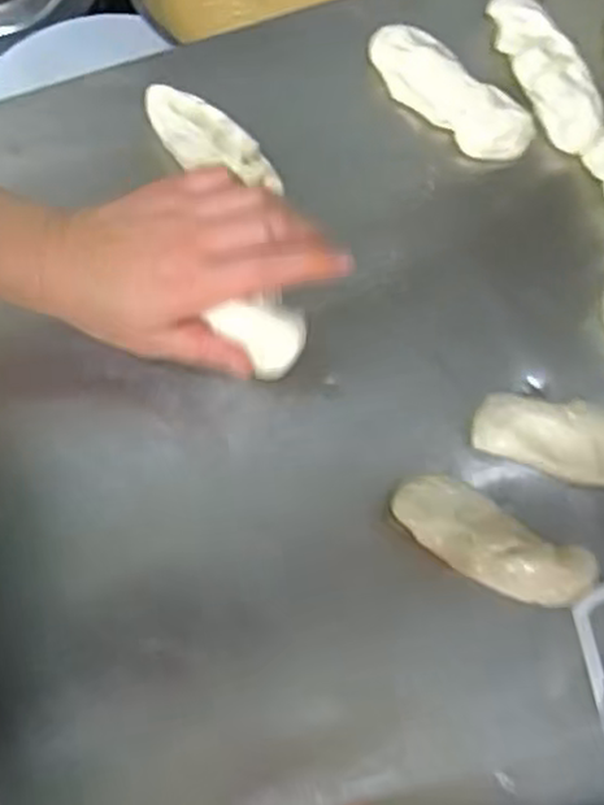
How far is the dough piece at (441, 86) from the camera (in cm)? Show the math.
Endpoints: (371, 37), (523, 155)
Real size ≈ 12.9 cm
Size in pixels = sqrt((523 - 371)^2 + (155 - 37)^2) = 192 px
Focal length ≈ 810 px
Distance from the camera = focal length * real size / size in pixels = 810 * 12.9 / 192 = 54.4 cm
